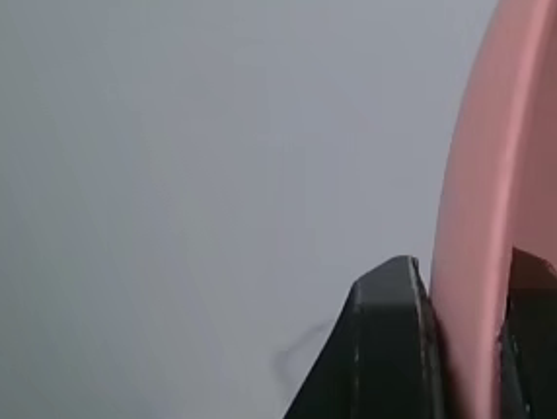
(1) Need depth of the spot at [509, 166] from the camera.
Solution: 7.0 cm
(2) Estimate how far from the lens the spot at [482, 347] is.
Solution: 6.8 cm
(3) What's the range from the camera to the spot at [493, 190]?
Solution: 7.1 cm
